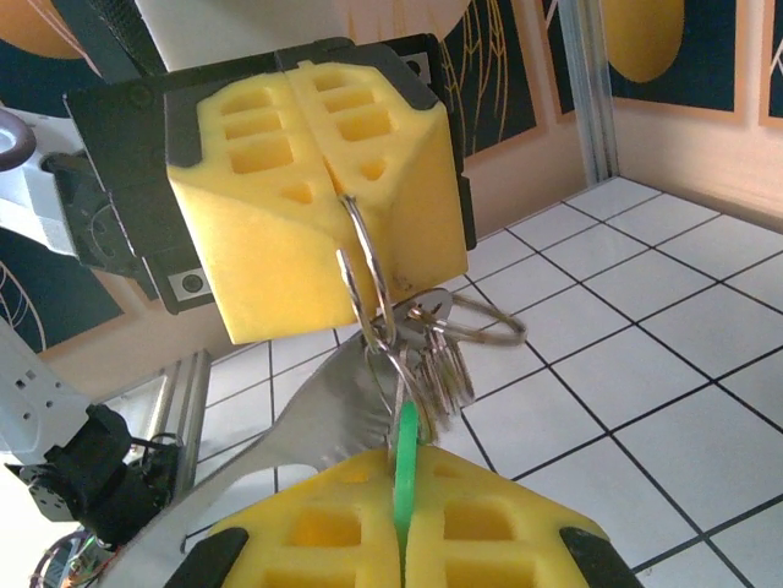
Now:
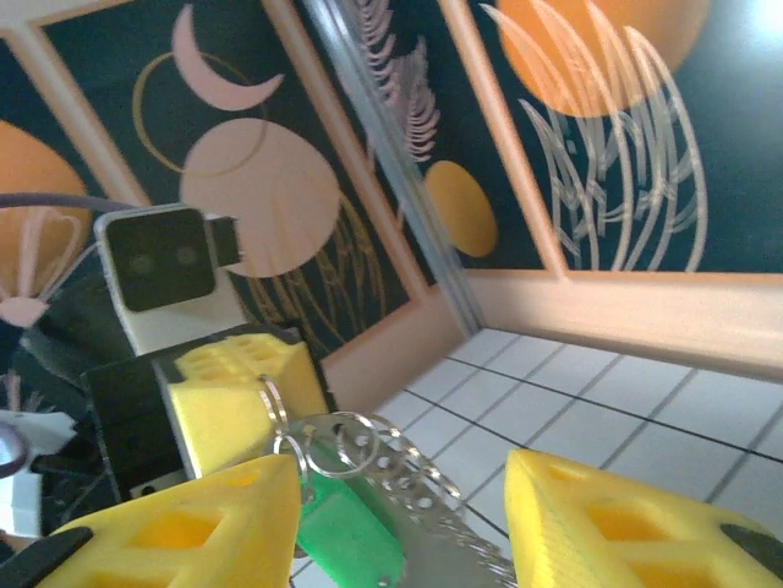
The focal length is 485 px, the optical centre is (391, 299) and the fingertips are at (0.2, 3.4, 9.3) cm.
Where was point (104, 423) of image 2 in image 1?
[109, 186]
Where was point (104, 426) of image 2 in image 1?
[109, 191]
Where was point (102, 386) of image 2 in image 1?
[93, 121]
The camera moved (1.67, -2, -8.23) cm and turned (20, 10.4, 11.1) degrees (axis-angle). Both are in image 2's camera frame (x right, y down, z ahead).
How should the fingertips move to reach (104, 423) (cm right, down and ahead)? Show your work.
In image 1: (109, 186)
Lens distortion: small
Without the rotation = (109, 186) rotated by (-20, -10.4, -11.1) degrees = (-26, 427)
Disparity in x = -26 − 104 = -130 px
Pixels from centre = -26 − 391 = -417 px
Depth = (focal length × move right − pixels from centre × move ahead) / disparity = (485 × 1.67 − (-417) × (-8.23)) / (-130) = (809.95 − 3431.91) / (-130) = -2621.96 / (-130) = 20.2 cm
Right of the camera ≈ -12.1 cm
Down from the camera ≈ 5.2 cm
From the fingertips = (right, down, depth) − fingertips = (-12.1, 5.2, 20.2) − (0.2, 3.4, 9.3) = (-12.3, 1.8, 10.9) cm
If I closed now, would that point be between the fingertips? no
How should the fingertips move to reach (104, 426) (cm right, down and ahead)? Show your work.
In image 1: (109, 191)
Lens distortion: small
Without the rotation = (109, 191) rotated by (-20, -10.4, -11.1) degrees = (-27, 433)
Disparity in x = -27 − 104 = -131 px
Pixels from centre = -27 − 391 = -418 px
Depth = (focal length × move right − pixels from centre × move ahead) / disparity = (485 × 1.67 − (-418) × (-8.23)) / (-131) = (809.95 − 3440.14) / (-131) = -2630.19 / (-131) = 20.1 cm
Right of the camera ≈ -12.0 cm
Down from the camera ≈ 5.4 cm
From the fingertips = (right, down, depth) − fingertips = (-12.0, 5.4, 20.1) − (0.2, 3.4, 9.3) = (-12.2, 2.0, 10.8) cm
If I closed now, would that point be between the fingertips? no
